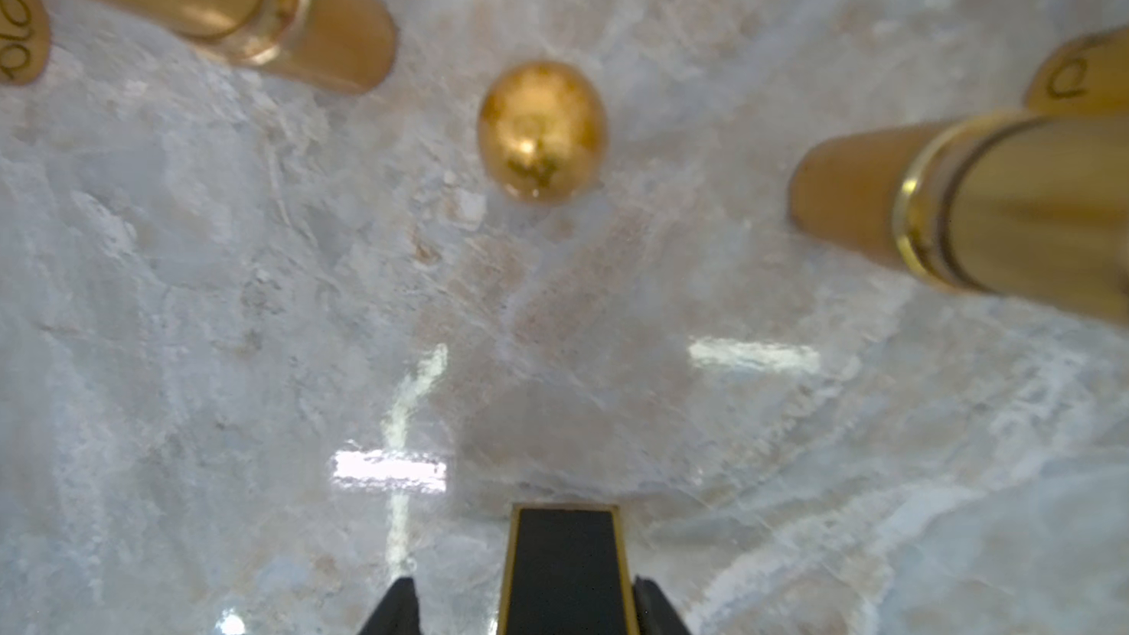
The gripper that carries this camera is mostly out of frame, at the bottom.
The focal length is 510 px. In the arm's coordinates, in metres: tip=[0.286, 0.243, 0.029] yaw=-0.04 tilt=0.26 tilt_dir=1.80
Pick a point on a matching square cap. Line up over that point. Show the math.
Matching square cap: at (567, 584)
Going straight down, the gripper lands at: (534, 605)
Error right in the image ~ 0.006 m
Error up in the image ~ 0.008 m
Image right, in the arm's axes = (cos(yaw), sin(yaw)) = (cos(-0.04), sin(-0.04)) = (0.999, -0.040)
Image up, in the arm's axes = (-sin(yaw), cos(yaw)) = (0.040, 0.999)
Move = error right * image right + error up * image up = 0.006 * (0.999, -0.040) + 0.008 * (0.040, 0.999) = (0.006, 0.008) m
Goal = tip + move = (0.286, 0.243) + (0.006, 0.008) = (0.292, 0.251) m
Distance to move = sqrt(0.006**2 + 0.008**2) = 0.010 m
Already lined up (within 0.02 m)? 0.010 < 0.02, so yes
